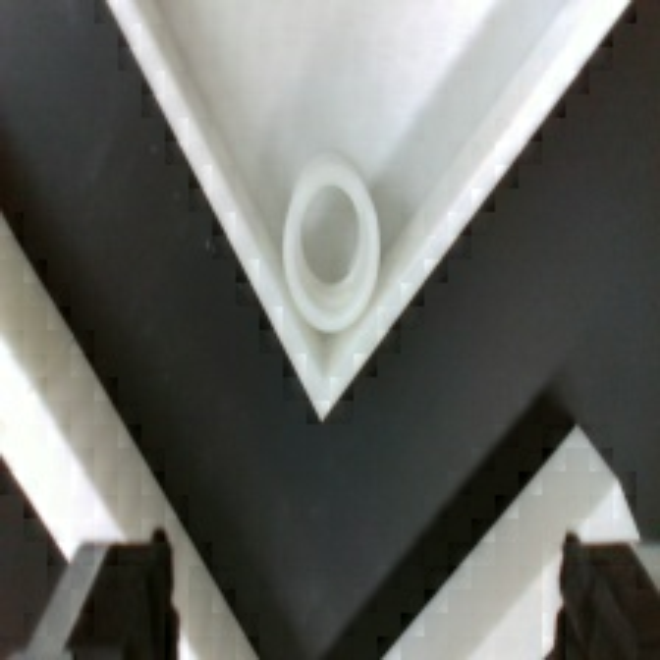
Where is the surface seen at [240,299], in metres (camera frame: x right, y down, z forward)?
(-0.038, -0.006, 0.185)

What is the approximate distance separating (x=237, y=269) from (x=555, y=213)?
12.7 centimetres

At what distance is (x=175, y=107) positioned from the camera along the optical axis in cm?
14.1

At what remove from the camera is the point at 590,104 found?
17.9 cm

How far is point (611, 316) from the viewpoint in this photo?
0.194m

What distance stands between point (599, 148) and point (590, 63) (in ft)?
0.063

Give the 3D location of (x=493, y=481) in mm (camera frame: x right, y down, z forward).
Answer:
(70, 39, 205)

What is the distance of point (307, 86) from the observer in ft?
0.560

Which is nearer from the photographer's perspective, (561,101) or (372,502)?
(561,101)

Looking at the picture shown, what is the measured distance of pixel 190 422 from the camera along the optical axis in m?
0.192

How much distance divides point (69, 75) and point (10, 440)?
0.076m

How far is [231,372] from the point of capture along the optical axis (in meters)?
0.190

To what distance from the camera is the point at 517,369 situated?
0.196 m

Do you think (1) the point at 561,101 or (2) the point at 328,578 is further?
(2) the point at 328,578

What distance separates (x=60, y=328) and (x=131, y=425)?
0.110ft

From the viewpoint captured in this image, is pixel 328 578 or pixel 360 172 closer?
pixel 360 172

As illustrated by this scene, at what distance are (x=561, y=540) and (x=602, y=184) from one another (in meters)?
0.081

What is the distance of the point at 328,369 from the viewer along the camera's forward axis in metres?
0.160

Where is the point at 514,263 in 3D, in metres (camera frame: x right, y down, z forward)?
(0.072, -0.014, 0.188)

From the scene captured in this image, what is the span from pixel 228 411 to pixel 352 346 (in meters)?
0.064

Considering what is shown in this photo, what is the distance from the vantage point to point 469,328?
19.2cm
